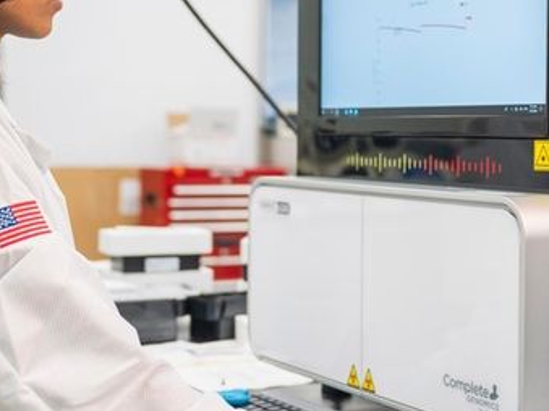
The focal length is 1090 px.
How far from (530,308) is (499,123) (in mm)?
213

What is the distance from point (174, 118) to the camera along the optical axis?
179 inches

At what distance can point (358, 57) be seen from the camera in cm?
127

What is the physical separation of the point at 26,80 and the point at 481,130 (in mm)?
3551

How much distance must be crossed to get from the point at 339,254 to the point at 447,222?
20 centimetres

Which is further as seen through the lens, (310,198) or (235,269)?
(235,269)

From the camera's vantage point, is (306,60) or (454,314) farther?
(306,60)

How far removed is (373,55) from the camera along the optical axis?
1.25 meters

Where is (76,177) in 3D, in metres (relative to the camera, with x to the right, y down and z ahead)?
(-0.75, -0.11, 4.29)

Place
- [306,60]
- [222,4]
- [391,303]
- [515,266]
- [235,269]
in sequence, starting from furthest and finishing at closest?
[222,4]
[235,269]
[306,60]
[391,303]
[515,266]

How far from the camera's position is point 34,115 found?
4419 mm

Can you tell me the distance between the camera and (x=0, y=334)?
2.62ft

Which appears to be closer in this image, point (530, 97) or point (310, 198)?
point (530, 97)

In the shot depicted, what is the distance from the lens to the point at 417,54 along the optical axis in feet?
3.84

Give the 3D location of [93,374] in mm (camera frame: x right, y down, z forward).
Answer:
(-132, 124, 833)

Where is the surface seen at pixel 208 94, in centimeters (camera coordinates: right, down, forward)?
(-28, -47, 470)

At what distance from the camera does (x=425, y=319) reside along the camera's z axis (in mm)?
1050

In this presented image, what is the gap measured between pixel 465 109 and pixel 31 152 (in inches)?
16.9

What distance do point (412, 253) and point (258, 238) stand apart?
0.31m

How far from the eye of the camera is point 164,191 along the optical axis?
4109 millimetres

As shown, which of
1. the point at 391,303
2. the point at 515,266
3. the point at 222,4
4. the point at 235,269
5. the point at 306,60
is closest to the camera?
the point at 515,266

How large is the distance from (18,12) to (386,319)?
46 cm

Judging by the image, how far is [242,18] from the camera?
4739mm
